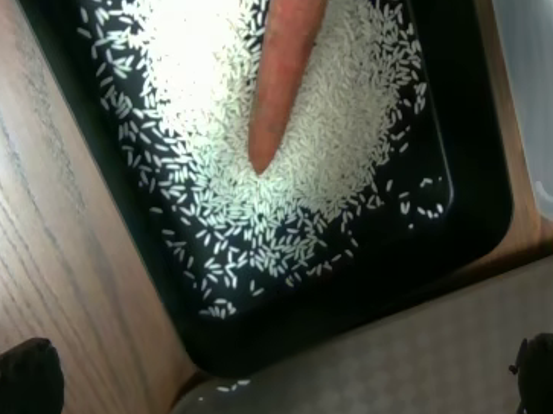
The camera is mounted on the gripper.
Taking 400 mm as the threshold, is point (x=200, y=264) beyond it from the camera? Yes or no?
no
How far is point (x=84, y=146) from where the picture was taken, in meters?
Point (x=84, y=146) sits about 0.237 m away.
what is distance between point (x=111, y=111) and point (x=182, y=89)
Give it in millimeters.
35 mm or so.
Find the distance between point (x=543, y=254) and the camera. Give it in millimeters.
336 mm.
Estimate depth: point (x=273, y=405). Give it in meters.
0.305 m from the camera.
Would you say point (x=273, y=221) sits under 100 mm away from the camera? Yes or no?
no
